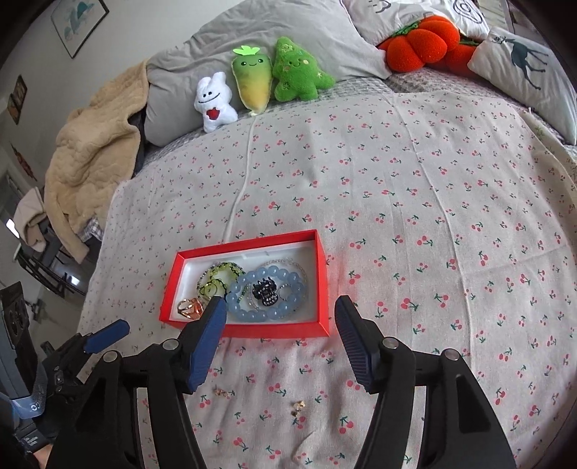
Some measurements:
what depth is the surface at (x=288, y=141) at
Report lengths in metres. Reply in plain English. Relative to the camera, the surface at (x=288, y=141) sits at a depth of 0.376 m.
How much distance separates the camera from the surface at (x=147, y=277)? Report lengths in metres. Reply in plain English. The camera sees the surface at (x=147, y=277) at a depth of 0.342 m.
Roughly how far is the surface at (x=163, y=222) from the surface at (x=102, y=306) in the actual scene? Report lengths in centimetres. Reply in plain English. The surface at (x=163, y=222) and the surface at (x=102, y=306) are 24.9 cm apart.
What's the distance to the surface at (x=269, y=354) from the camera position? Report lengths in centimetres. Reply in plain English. From the lens, the surface at (x=269, y=354) is about 21.0 cm away.
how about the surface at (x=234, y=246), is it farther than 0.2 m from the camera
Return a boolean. true
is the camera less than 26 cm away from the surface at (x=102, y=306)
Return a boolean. false
